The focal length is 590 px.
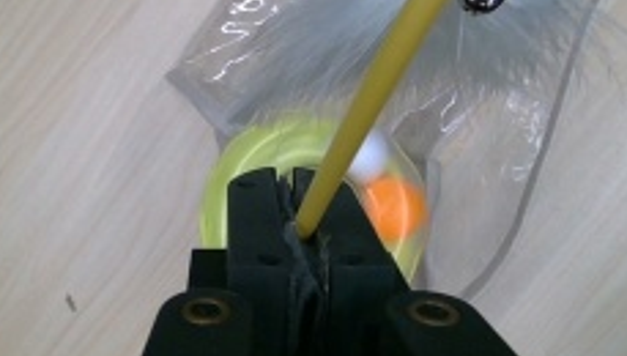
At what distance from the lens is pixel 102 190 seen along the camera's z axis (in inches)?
18.51

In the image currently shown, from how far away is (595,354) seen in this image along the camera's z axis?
0.458 metres

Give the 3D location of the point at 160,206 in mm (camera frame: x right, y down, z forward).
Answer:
(-125, 23, 469)

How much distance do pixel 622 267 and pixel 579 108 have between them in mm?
119

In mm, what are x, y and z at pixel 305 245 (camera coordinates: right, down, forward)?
(-2, 12, 104)

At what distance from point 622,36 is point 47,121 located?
44.5 cm

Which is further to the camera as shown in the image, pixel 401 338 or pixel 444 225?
pixel 444 225

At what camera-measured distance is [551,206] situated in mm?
461

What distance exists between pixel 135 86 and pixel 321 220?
1.318 ft

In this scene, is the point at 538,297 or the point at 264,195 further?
the point at 538,297

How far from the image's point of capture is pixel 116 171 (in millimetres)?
470

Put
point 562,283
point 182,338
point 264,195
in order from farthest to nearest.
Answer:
point 562,283 > point 264,195 > point 182,338

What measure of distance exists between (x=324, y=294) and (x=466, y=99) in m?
0.395

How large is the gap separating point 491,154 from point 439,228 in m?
0.066

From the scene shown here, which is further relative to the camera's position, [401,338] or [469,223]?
[469,223]

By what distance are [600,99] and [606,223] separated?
8.9cm

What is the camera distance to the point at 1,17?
1.558 feet

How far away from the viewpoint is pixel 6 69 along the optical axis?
1.554 feet

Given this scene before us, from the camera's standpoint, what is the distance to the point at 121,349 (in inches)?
18.42

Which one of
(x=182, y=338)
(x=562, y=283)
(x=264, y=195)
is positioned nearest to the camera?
(x=182, y=338)

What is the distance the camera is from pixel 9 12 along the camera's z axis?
0.475 m

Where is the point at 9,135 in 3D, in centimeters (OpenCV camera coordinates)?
(-25.7, -3.6, 47.3)

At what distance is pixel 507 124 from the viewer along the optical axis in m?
0.462
